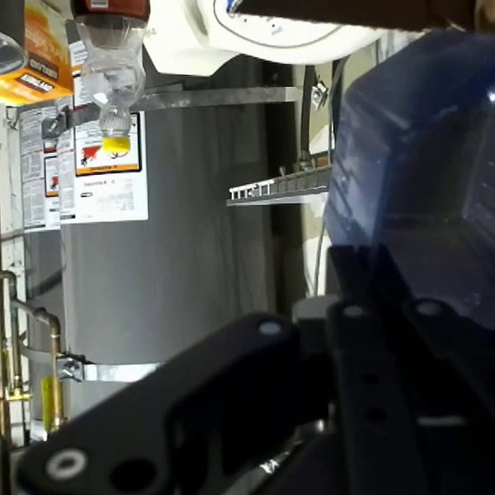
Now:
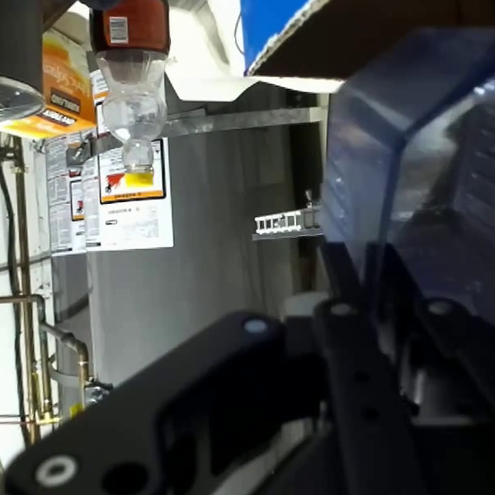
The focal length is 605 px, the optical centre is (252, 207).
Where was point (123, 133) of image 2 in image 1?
[101, 97]
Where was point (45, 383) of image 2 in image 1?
[16, 360]
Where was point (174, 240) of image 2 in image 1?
[149, 213]
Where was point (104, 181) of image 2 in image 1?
[80, 153]
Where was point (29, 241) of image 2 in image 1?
[1, 218]
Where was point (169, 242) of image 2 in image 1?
[144, 215]
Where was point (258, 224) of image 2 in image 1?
[232, 195]
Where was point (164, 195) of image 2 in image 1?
[140, 168]
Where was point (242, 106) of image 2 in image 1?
[218, 82]
